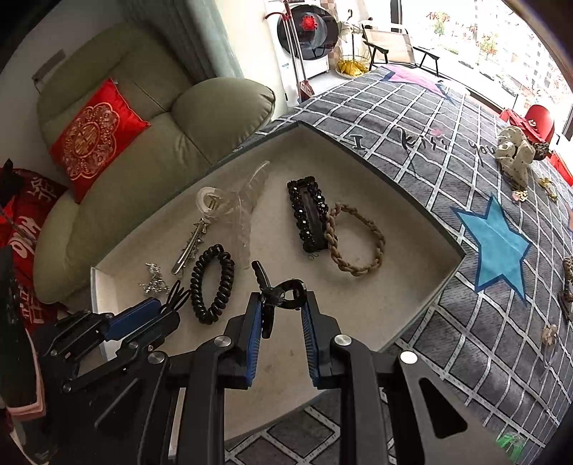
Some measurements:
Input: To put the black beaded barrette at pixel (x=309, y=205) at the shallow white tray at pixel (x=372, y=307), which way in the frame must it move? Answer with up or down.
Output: down
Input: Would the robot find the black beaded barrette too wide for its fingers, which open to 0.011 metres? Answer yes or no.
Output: yes
